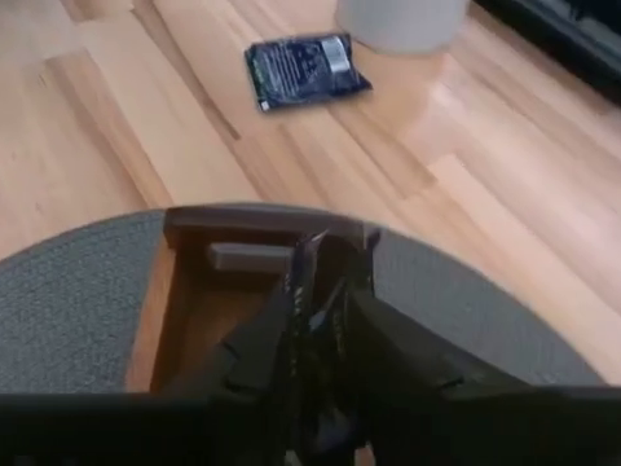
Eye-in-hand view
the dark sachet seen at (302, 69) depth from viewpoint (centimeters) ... 27
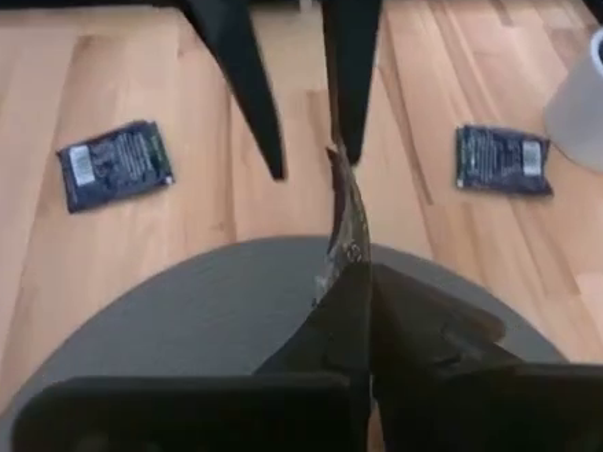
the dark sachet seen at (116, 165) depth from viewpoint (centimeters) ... 32
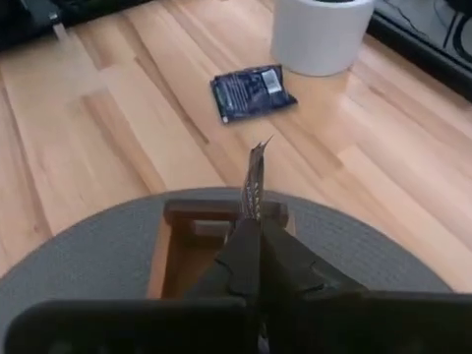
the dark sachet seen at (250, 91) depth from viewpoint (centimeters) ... 31
